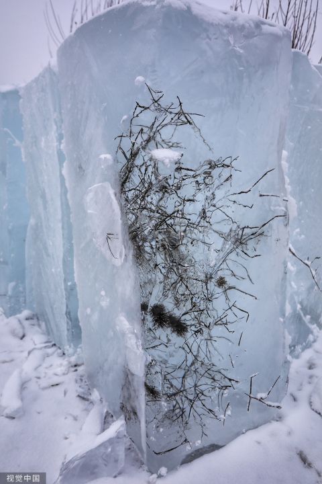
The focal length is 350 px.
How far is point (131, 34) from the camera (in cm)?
93.3
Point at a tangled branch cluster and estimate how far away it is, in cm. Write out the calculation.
Pixel: (184, 258)
Edge pixels: (160, 91), (203, 430)
Apparent size = √((203 - 160)² + (430 - 91)²) = 342 px
Real size ≈ 99.8 cm
Depth = focal length · real size / apparent size = 350 · 99.8 / 342 = 102.1 cm
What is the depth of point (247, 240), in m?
1.082
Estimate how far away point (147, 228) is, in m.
0.990
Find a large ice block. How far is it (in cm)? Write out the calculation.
Pixel: (47, 214)
Edge pixels: (39, 74), (62, 347)
Apparent size = √((62 - 39)² + (347 - 74)²) = 274 px
Real size ≈ 128.4 cm
Depth = focal length · real size / apparent size = 350 · 128.4 / 274 = 164.0 cm
